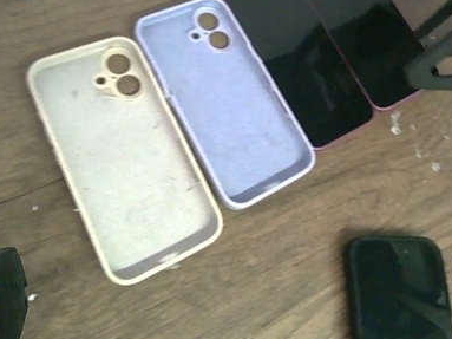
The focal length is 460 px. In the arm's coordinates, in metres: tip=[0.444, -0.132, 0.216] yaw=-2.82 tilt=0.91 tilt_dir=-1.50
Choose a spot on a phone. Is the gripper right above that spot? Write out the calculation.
Phone: at (331, 106)
Going straight down, the gripper lands at: (138, 303)
Gap right in the picture ≈ 0.134 m
Gap up in the picture ≈ 0.138 m
Picture right, in the arm's axes = (cos(yaw), sin(yaw)) = (cos(-2.82), sin(-2.82)) = (-0.949, -0.316)
Picture up, in the arm's axes = (-sin(yaw), cos(yaw)) = (0.316, -0.949)
Move = gap right * picture right + gap up * picture up = 0.134 * (-0.949, -0.316) + 0.138 * (0.316, -0.949) = (-0.084, -0.173) m
New position = tip + move = (0.444, -0.132) + (-0.084, -0.173) = (0.360, -0.305) m
Distance to move = sqrt((-0.084)^2 + (-0.173)^2) = 0.192 m
Lined up (within 0.02 m)? 0.192 >= 0.02, so no
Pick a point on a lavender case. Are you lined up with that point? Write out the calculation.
Lavender case: at (247, 136)
Going straight down, the gripper lands at: (138, 303)
Gap right in the picture ≈ 0.068 m
Gap up in the picture ≈ 0.108 m
Picture right, in the arm's axes = (cos(yaw), sin(yaw)) = (cos(-2.82), sin(-2.82)) = (-0.949, -0.316)
Picture up, in the arm's axes = (-sin(yaw), cos(yaw)) = (0.316, -0.949)
Move = gap right * picture right + gap up * picture up = 0.068 * (-0.949, -0.316) + 0.108 * (0.316, -0.949) = (-0.030, -0.124) m
New position = tip + move = (0.444, -0.132) + (-0.030, -0.124) = (0.414, -0.256) m
Distance to move = sqrt((-0.030)^2 + (-0.124)^2) = 0.128 m
Lined up (within 0.02 m)? 0.128 >= 0.02, so no
